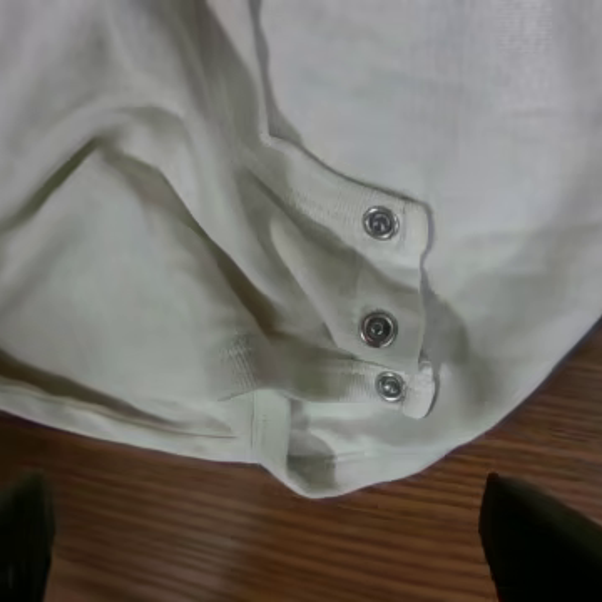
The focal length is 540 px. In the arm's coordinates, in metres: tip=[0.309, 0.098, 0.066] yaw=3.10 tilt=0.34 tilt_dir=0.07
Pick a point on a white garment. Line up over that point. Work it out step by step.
White garment: pixel (530, 122)
Where the gripper would land: (362, 317)
Error right in the image ≈ 0.034 m
Error up in the image ≈ 0.054 m
Image right, in the arm's axes = (cos(yaw), sin(yaw)) = (cos(3.10), sin(3.10)) = (-0.999, 0.042)
Image up, in the arm's axes = (-sin(yaw), cos(yaw)) = (-0.042, -0.999)
Move = error right · image right + error up · image up = 0.034 · (-0.999, 0.042) + 0.054 · (-0.042, -0.999) = (-0.036, -0.053) m
Target = tip + move = (0.309, 0.098) + (-0.036, -0.053) = (0.273, 0.045) m
Distance to move = √((-0.036)² + (-0.053)²) = 0.064 m
Lined up to begin with (within 0.02 m)? 0.064 ≥ 0.02, so no
